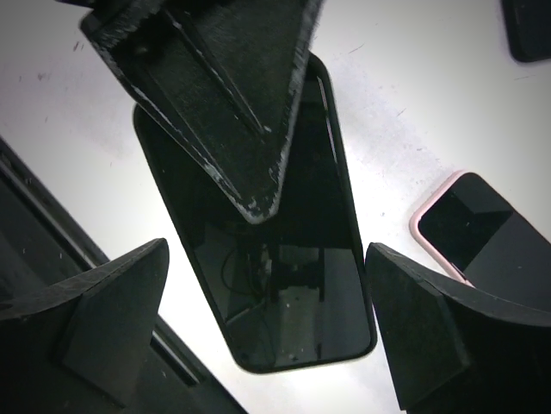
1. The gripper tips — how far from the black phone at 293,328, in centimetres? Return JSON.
{"value_cm": 4.6}
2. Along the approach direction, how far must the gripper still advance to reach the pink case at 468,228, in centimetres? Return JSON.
{"value_cm": 8.3}
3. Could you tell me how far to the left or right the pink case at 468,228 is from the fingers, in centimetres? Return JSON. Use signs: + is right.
{"right_cm": 16.5}
